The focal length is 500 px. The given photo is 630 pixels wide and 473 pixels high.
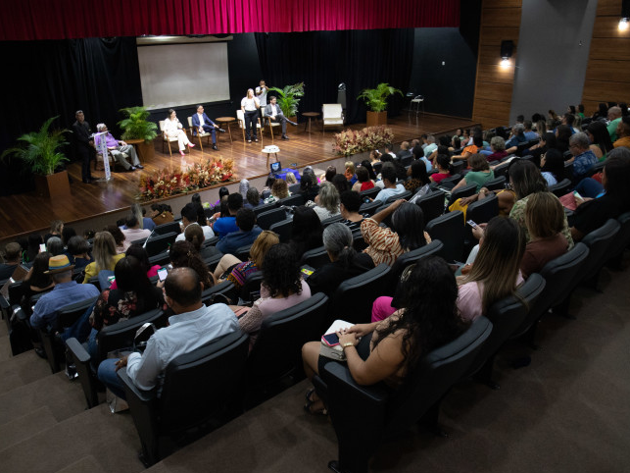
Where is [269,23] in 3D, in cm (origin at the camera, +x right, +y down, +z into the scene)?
(-92, -434, 1017)

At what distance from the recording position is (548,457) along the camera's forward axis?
7.74ft

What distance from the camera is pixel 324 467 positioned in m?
2.29

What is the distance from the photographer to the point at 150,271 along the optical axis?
3943 millimetres

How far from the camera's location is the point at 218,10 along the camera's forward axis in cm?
923

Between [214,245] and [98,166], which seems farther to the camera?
[98,166]

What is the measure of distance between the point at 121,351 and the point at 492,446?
2.00 meters

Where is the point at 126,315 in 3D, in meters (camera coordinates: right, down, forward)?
(-1.10, 0.46, 2.94)

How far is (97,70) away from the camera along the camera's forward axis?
34.6ft

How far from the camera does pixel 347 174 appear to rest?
6853 mm

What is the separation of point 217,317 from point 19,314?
2429mm

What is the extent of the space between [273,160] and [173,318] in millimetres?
8091

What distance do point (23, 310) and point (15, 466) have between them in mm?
1785

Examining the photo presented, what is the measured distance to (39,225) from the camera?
7366 mm

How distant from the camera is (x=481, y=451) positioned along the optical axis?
2383 mm

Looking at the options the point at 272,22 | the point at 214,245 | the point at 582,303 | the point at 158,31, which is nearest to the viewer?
the point at 582,303

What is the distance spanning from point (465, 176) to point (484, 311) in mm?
3359

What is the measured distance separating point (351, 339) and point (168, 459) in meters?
1.04

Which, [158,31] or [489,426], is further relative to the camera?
[158,31]

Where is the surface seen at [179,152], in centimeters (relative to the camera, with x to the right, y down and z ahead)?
(-304, -188, 1125)

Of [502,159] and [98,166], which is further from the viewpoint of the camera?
[98,166]

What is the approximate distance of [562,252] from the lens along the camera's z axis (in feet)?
9.94

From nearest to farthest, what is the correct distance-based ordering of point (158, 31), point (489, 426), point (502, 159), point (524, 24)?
point (489, 426), point (502, 159), point (158, 31), point (524, 24)
